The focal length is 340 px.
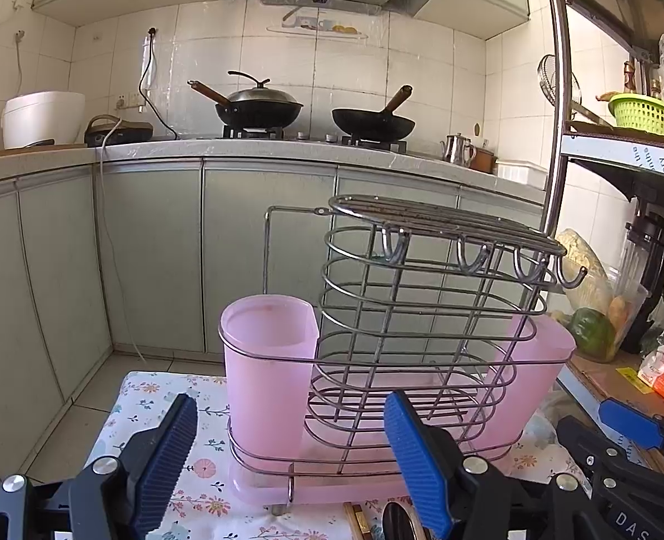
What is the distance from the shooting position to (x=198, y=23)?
47.89 inches

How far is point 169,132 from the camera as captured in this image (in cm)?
137.6

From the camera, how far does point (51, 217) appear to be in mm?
655

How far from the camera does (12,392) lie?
477 millimetres

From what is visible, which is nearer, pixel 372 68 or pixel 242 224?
pixel 242 224

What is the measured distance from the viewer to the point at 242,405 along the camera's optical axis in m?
0.239

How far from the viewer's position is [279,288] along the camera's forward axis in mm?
1103

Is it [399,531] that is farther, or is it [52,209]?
[52,209]

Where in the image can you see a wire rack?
(423,320)

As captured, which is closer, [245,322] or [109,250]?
[245,322]

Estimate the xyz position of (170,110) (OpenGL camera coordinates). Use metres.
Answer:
(-0.715, 0.767, -1.342)

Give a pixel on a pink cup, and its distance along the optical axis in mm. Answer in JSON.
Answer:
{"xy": [270, 370], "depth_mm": 223}

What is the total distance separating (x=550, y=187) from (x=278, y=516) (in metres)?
0.748

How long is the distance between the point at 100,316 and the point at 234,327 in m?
1.030

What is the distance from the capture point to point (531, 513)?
58 millimetres

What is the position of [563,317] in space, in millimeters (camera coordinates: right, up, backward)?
(475, -79, -575)

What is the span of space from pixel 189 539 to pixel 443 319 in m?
1.147

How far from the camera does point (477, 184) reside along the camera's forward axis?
1.052m

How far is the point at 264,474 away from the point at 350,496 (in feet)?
0.254
